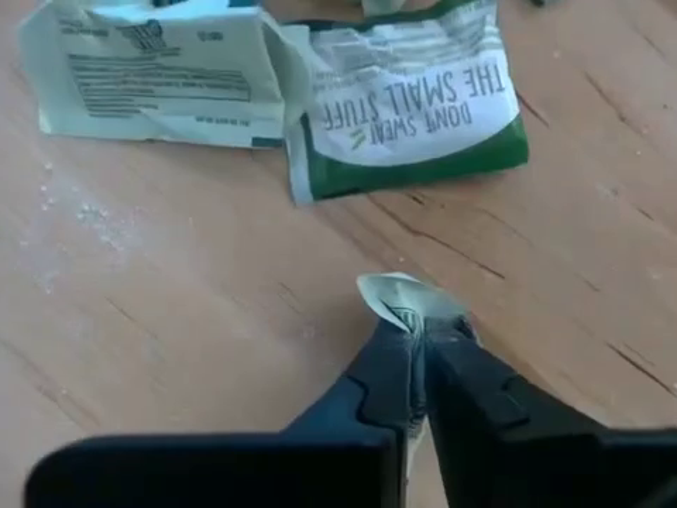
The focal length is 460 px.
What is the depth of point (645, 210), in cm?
8.9
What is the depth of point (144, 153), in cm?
9.3
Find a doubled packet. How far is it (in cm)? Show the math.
Pixel: (412, 120)
Edges: (306, 113), (509, 78)
Apparent size = √((509 − 306)² + (113 − 78)²) = 206 px
Physical size ≈ 3.9 cm
Depth = focal length × physical size / apparent size = 460 × 3.9 / 206 = 8.7 cm
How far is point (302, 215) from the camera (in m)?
0.093
